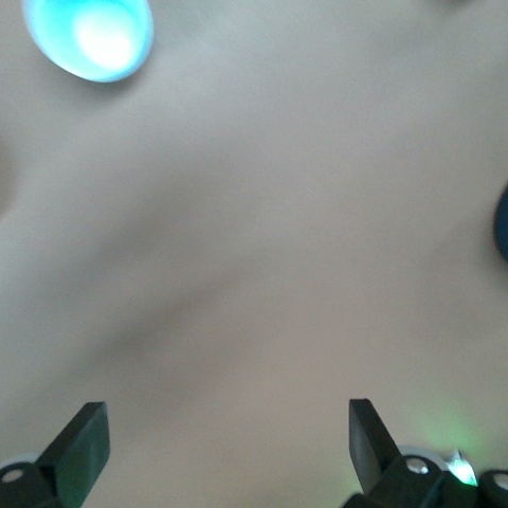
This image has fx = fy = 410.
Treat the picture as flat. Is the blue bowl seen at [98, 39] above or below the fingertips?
above
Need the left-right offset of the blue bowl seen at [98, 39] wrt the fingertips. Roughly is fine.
12cm to the left
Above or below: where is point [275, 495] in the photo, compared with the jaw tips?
below
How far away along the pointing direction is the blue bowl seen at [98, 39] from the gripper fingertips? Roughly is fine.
21cm
